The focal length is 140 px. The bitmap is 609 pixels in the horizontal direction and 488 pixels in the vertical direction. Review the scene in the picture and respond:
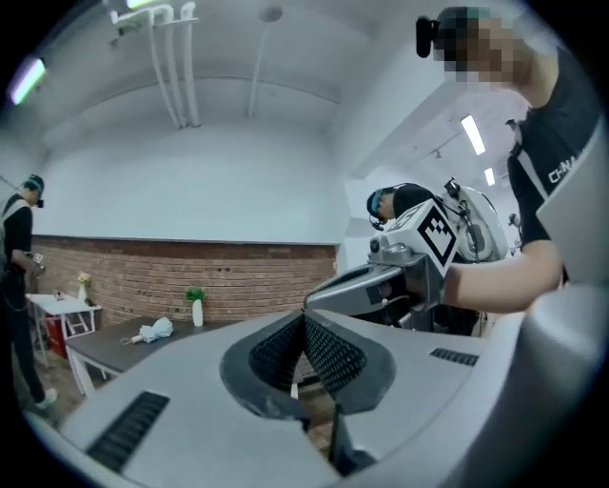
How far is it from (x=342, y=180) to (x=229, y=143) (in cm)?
130.4

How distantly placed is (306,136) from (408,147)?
6.246 ft

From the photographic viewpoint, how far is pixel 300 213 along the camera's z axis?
1376 millimetres

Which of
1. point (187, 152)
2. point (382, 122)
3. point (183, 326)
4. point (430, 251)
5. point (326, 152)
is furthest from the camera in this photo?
point (326, 152)

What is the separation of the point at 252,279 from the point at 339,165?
163.1 centimetres

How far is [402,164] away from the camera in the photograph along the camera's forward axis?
2414 mm

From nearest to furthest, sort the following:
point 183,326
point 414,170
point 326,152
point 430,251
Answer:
1. point 430,251
2. point 183,326
3. point 326,152
4. point 414,170

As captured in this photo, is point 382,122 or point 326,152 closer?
point 382,122

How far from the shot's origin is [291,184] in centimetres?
143.0

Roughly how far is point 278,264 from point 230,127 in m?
1.730

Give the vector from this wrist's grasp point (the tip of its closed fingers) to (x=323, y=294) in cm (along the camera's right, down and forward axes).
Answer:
(1.0, -0.1, 2.3)

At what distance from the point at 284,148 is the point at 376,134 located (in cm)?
101.6

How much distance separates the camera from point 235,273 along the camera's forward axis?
1175 millimetres

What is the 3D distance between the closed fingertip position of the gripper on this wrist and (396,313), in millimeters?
112

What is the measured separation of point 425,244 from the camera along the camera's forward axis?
0.380 feet

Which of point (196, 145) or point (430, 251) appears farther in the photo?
point (196, 145)

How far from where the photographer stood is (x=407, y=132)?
924 millimetres

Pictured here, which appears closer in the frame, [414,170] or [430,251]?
[430,251]

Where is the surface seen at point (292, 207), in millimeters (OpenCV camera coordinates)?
(-114, -323, 1365)

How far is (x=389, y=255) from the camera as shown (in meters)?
0.149

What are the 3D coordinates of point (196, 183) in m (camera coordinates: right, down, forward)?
(-1.000, -0.530, 1.099)

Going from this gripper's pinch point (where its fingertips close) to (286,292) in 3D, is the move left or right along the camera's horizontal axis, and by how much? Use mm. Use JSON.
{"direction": "left", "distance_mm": 170}

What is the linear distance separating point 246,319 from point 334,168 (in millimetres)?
1939

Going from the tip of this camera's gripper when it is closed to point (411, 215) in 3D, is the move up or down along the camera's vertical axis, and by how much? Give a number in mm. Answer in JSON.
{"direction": "up", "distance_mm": 83}

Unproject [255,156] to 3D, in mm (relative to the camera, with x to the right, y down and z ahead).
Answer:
(-524, -899, 1372)

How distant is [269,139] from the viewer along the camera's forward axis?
1.496 metres

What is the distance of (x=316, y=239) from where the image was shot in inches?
53.51
